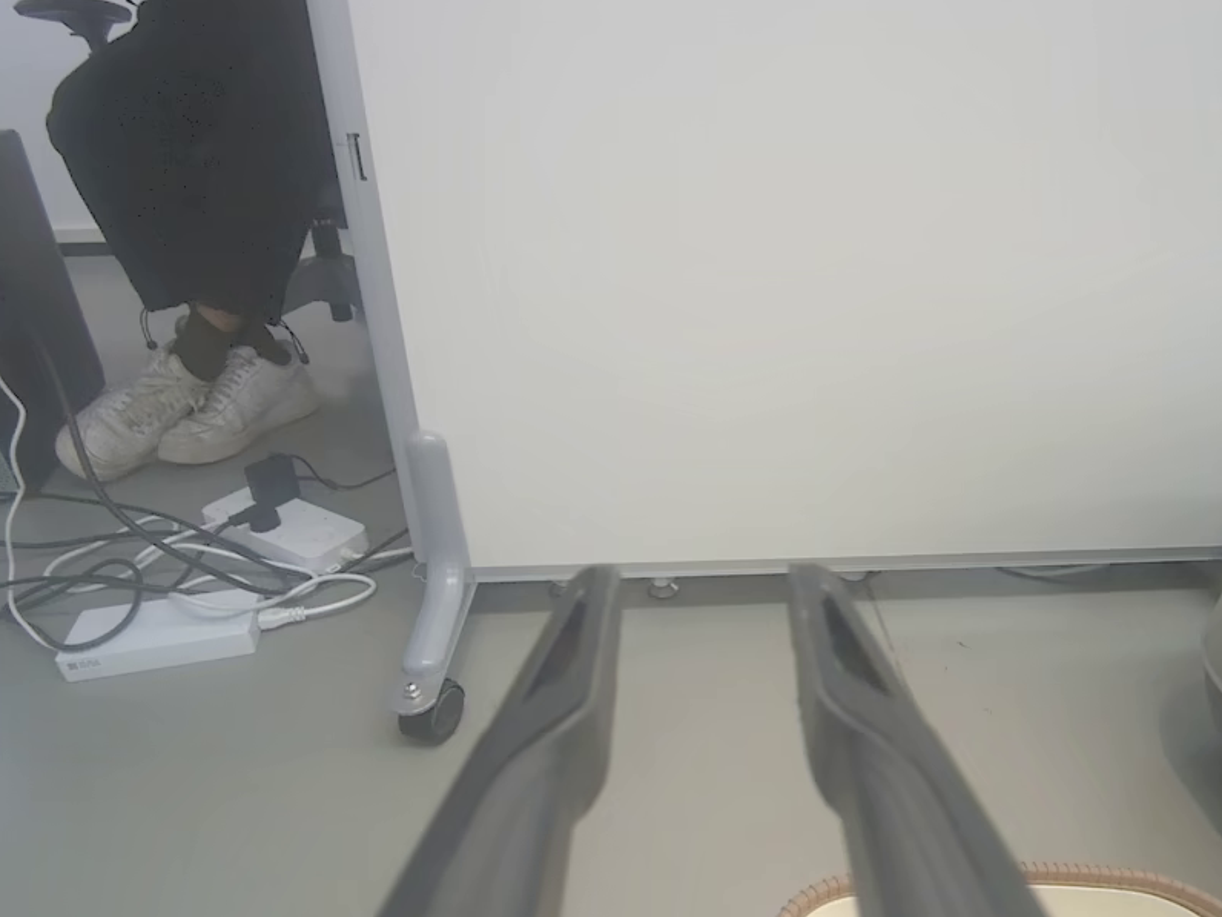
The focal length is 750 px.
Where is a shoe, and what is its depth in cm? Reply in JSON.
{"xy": [263, 397], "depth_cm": 123.2}
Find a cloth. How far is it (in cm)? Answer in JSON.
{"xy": [188, 120], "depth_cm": 103.5}
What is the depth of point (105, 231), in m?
1.092
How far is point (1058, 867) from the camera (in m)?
0.449
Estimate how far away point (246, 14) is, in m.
1.042
